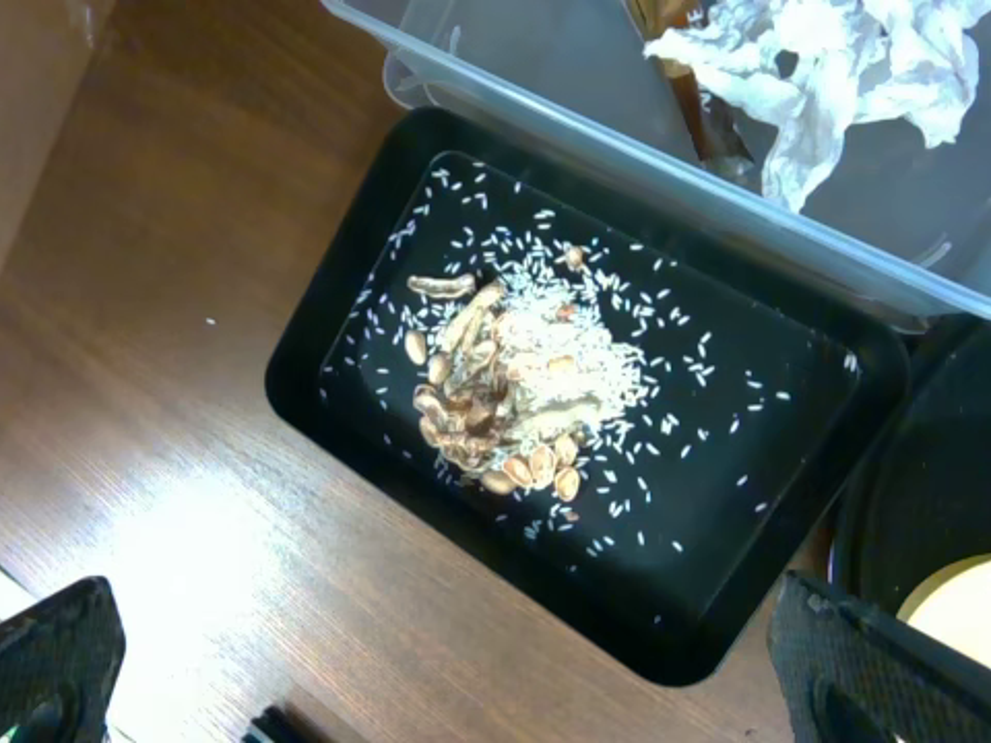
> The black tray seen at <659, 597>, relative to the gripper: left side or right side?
right
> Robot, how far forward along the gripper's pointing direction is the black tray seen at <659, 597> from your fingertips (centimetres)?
18.5 cm
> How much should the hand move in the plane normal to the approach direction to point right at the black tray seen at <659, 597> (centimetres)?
right: 10.6 cm, down: 17.9 cm
